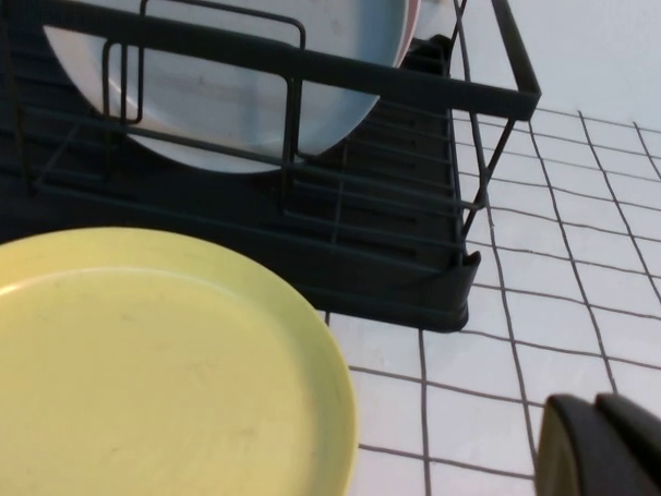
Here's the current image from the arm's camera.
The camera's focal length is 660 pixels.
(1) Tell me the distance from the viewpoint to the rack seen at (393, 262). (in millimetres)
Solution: It's 347 mm away.
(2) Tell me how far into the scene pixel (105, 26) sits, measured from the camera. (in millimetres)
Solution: It's roughly 252 mm from the lens.
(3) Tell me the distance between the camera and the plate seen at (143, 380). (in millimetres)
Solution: Depth: 279 mm.
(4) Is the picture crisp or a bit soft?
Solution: A bit soft and grainy
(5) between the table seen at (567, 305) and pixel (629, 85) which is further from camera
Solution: Pixel (629, 85) sits farther back.
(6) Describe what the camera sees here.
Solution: A yellow plate is in the lower left, in front of a black dish rack that has a pale plate in it. They are on a white surface with a grid of dark lines. A dark, blurry shape, probably part of the gripper, shows in the bottom right corner.
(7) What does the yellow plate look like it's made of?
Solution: Probably plastic
